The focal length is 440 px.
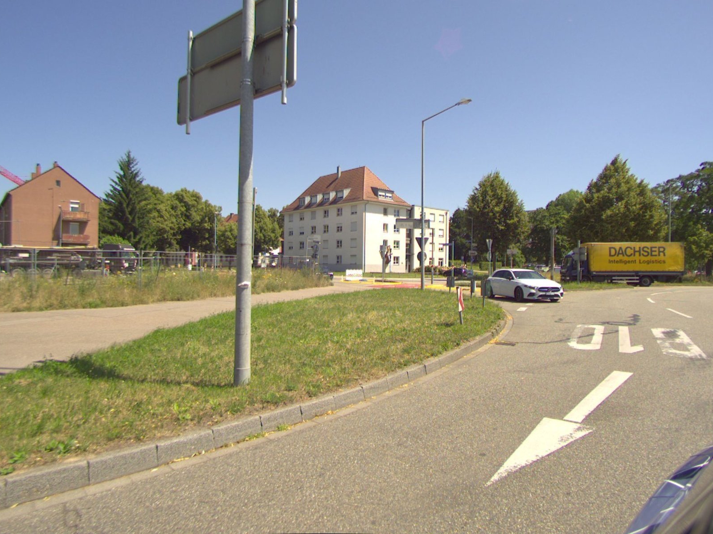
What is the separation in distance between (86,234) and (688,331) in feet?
198

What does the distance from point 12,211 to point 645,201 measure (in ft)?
252

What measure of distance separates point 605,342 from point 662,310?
7.26 meters

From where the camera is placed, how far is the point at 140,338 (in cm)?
818

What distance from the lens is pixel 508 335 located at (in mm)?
9758

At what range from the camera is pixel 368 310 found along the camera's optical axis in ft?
43.9

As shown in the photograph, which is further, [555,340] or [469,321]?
[469,321]

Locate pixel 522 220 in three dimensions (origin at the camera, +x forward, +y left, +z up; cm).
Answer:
(4899, -1772, 480)

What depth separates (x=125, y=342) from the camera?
7943 millimetres

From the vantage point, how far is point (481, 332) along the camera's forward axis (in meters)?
9.20

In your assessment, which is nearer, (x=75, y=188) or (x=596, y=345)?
(x=596, y=345)

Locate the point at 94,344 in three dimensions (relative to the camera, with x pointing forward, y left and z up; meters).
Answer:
(8.19, 5.05, -1.44)

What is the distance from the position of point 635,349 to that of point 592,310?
7.39 metres

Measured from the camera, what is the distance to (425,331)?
904 cm

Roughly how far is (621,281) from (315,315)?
30.9 metres

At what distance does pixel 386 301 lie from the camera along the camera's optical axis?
17079 millimetres

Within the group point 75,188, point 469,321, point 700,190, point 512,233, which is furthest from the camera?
point 700,190

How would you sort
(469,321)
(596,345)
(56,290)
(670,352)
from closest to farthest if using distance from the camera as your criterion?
(670,352) < (596,345) < (469,321) < (56,290)

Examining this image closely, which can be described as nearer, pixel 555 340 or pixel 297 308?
pixel 555 340

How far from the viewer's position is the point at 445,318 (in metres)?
11.0

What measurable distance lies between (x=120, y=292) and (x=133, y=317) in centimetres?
371

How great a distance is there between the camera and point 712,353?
783 centimetres

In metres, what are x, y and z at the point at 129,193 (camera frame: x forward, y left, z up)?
(65.41, 34.96, 10.92)
